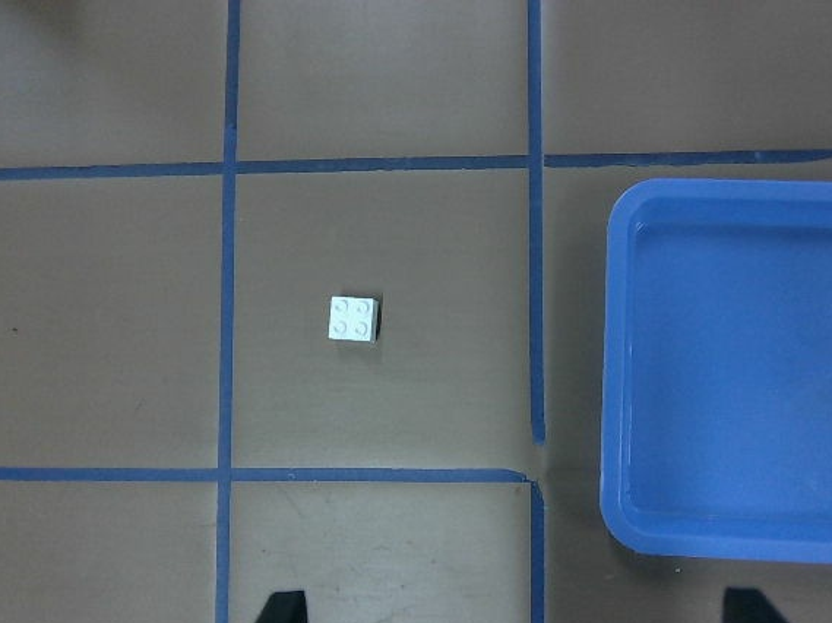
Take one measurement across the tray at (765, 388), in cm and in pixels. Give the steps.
True size: about 26.4 cm
Opposite edges: (764, 559), (772, 182)
Apparent size = sqrt((772 - 764)^2 + (559 - 182)^2) = 377 px
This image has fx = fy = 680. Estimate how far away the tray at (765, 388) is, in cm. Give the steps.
Depth = focal length * true size / apparent size = 680 * 26.4 / 377 = 47.6 cm
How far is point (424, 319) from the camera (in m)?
0.525
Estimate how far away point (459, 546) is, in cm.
51.4
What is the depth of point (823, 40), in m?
0.515
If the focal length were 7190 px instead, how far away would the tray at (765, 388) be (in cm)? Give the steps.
Depth = focal length * true size / apparent size = 7190 * 26.4 / 377 = 503.5 cm
